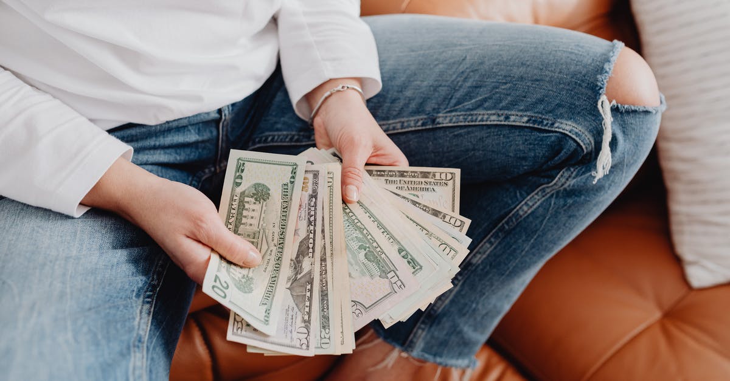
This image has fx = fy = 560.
- How long is the shirt cuff at x=328, y=75?
1) 0.042m
2) 0.020m
3) 0.088m
- 3)
- What is the depth value of the shirt cuff at x=328, y=75?
1) 0.792m
2) 0.537m
- 2)
- Straight-line distance, the shirt cuff at x=328, y=75 to the silver bracelet at x=330, y=94? (Unit: metres)
- 0.019m.
